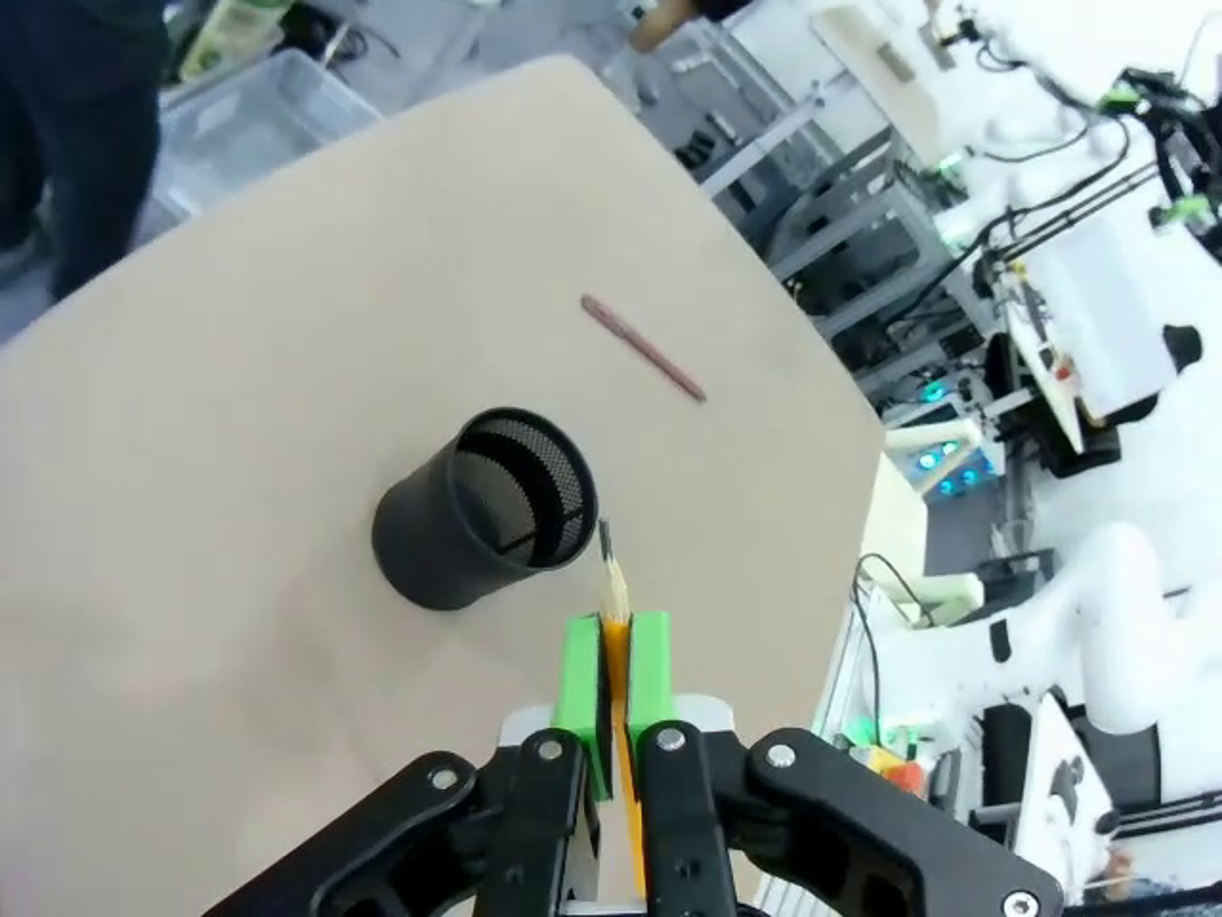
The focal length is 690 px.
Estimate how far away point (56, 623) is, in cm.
24.3
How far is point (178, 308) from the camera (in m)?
0.332
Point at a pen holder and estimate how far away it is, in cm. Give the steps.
Position in the image: (499, 511)
Endpoints: (400, 593), (574, 445)
Size in the image = √((574 − 400)² + (593 − 445)²) = 228 px
True size ≈ 12.4 cm
Depth = focal length × true size ÷ size in the image = 690 × 12.4 ÷ 228 = 37.5 cm
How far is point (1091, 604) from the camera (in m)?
0.630
